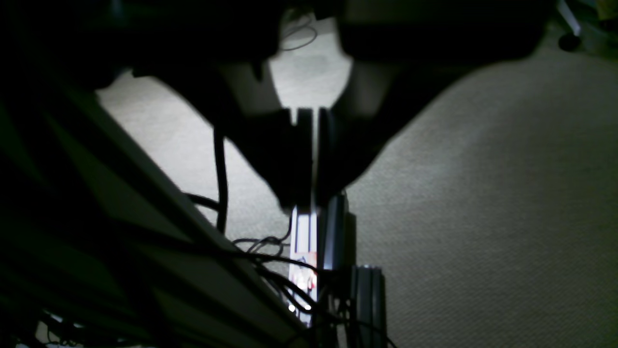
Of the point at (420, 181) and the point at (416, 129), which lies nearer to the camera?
Weighing the point at (420, 181) against the point at (416, 129) for camera distance, the nearer is the point at (420, 181).
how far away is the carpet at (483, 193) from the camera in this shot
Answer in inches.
The depth of the carpet at (483, 193) is 24.9 in.
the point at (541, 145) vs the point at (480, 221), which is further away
Between the point at (541, 145) and the point at (480, 221), the greater distance from the camera belongs to the point at (541, 145).
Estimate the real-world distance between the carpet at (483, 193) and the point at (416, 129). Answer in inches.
The actual distance between the carpet at (483, 193) and the point at (416, 129) is close to 11.4 in.
